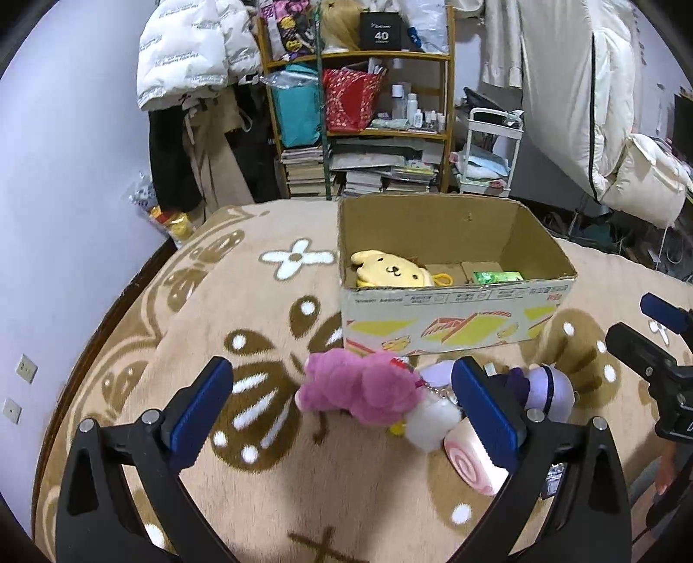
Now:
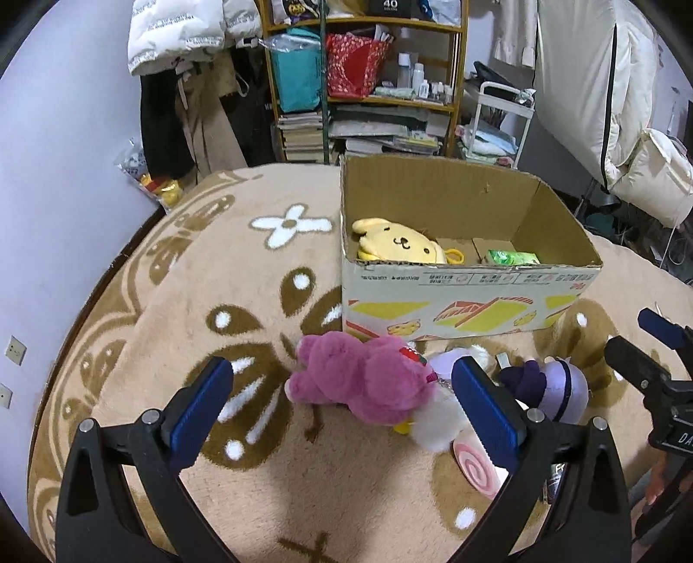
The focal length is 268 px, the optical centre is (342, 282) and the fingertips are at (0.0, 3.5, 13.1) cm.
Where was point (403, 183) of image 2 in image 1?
[393, 218]
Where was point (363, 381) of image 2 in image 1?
[361, 389]
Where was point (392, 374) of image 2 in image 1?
[385, 381]
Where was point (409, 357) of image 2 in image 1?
[397, 365]
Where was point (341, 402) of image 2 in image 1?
[344, 408]
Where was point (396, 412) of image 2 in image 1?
[390, 414]
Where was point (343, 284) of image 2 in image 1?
[341, 309]
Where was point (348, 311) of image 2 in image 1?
[346, 330]
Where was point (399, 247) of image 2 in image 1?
[391, 275]
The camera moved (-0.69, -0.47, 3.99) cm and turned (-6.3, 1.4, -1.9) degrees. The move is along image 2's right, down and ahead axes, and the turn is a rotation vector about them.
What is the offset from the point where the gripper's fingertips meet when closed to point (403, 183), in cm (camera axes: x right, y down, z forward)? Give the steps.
In image 1: (393, 218)
Lens distortion: too large to triangulate
Depth ≈ 26.2 cm
Right of the camera ≈ 6.3 cm
Down from the camera ≈ -10.4 cm
Offset = (right, down, depth) - fingertips = (6.3, -10.4, 26.2) - (0.0, 3.5, 13.1) = (6.3, -13.9, 13.1) cm
Is that point where the fingertips would close? no
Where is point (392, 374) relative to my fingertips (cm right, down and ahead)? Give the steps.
In image 1: (385, 381)
Lens distortion: small
Corrected for the turn = (385, 381) rotated by (6.3, -1.4, 1.9) degrees = (374, 350)
Disparity in y = 350 - 374 = -24 px
Pixels from centre = 350 - 282 = 68 px
Depth = (focal length * move down - pixels from centre * move ahead) / disparity = (268 * (-0.47) - 68 * 3.99) / (-24) = (-125.96 - 271.32) / (-24) = -397.28 / (-24) = 16.6 cm
Right of the camera ≈ 3.2 cm
Down from the camera ≈ 6.0 cm
Offset = (right, down, depth) - fingertips = (3.2, 6.0, 16.6) - (0.0, 3.5, 13.1) = (3.2, 2.5, 3.5) cm
Is that point where the fingertips would close? no
